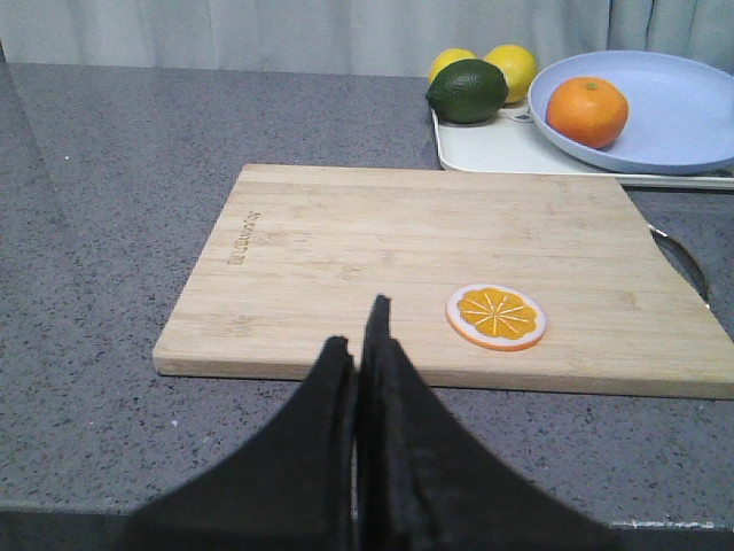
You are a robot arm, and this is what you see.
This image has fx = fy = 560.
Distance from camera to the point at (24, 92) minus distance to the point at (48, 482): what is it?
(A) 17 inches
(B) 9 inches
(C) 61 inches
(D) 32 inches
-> (A) 17 inches
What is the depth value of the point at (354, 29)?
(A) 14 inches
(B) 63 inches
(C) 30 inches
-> (C) 30 inches
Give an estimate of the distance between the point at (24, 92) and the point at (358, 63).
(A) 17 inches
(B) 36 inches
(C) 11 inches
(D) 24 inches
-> (A) 17 inches
